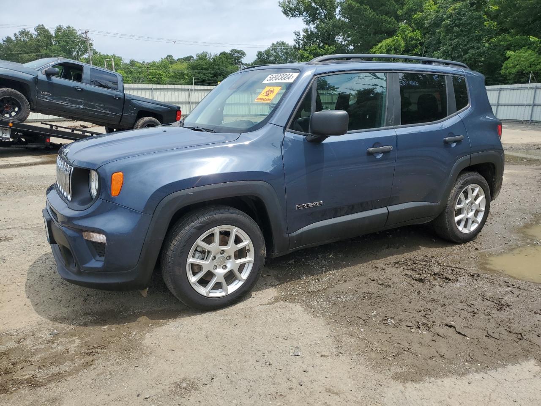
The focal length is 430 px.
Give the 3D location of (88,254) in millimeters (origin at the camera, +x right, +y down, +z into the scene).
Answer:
(-1226, 347, 2891)

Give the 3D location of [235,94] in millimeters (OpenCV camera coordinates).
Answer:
(-330, -1014, 4004)

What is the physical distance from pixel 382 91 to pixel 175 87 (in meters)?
23.6

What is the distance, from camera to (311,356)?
2.68 m

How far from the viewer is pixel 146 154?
298cm

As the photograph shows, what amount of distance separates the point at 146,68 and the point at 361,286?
5152 cm

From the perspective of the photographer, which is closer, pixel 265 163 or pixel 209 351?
pixel 209 351

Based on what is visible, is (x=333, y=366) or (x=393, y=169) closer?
(x=333, y=366)

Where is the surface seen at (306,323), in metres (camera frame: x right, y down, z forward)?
(0.26, 0.87, 3.07)

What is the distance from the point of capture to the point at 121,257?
2855mm

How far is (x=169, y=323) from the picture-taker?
307cm

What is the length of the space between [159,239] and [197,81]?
33.0 meters

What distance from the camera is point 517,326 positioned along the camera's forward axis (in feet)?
10.0

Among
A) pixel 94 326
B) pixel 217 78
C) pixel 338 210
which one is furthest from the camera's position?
pixel 217 78

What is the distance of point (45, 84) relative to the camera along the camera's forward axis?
10492mm

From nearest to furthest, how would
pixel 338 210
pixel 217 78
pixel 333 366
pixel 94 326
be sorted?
pixel 333 366 → pixel 94 326 → pixel 338 210 → pixel 217 78

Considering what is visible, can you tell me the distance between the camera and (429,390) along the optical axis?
2381 mm

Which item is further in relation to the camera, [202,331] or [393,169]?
[393,169]

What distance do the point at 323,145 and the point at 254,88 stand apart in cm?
89

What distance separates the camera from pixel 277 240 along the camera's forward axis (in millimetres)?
3406

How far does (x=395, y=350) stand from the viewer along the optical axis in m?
2.75

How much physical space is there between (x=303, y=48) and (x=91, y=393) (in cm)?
6108

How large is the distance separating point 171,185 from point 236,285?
94cm
